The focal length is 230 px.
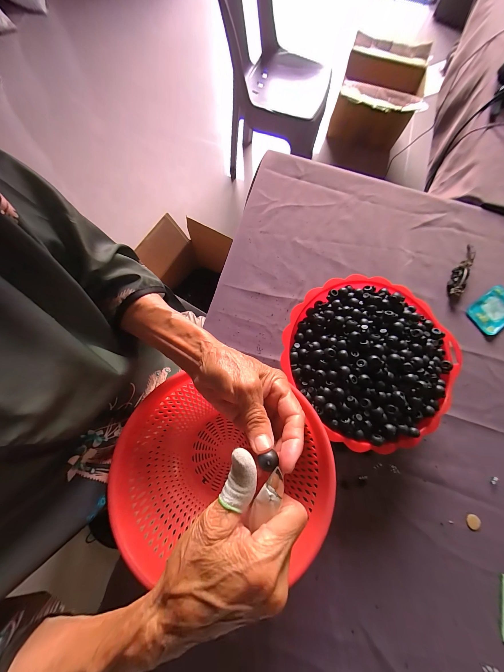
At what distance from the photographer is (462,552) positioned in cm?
33.8

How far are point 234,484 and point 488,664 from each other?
0.502 m

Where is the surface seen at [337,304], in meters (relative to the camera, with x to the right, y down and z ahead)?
(0.127, -0.046, 0.340)

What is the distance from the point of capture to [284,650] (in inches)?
12.02

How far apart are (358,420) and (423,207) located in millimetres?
466

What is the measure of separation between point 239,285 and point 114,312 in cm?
21.8

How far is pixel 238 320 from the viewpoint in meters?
0.410

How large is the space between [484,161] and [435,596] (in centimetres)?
80.5

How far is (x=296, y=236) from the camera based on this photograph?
0.447 meters

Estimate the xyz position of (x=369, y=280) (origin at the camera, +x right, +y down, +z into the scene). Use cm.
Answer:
(18.2, -8.5, 35.3)

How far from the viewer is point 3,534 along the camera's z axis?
0.596ft

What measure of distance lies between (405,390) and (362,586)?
0.930ft

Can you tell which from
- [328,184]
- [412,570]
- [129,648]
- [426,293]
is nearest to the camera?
[129,648]

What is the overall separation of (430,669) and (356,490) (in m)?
0.231

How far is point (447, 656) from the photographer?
312mm

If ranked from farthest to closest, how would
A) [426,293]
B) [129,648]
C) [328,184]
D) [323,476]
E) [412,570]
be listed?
[328,184] > [426,293] > [412,570] > [323,476] > [129,648]

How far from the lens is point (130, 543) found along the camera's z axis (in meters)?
0.256

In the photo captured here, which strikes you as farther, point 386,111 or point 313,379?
point 386,111

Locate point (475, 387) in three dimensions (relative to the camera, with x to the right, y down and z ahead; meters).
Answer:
(0.388, 0.089, 0.397)

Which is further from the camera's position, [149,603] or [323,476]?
[323,476]

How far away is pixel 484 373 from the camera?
15.81 inches

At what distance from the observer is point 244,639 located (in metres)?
0.311

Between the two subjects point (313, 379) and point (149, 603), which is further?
point (313, 379)
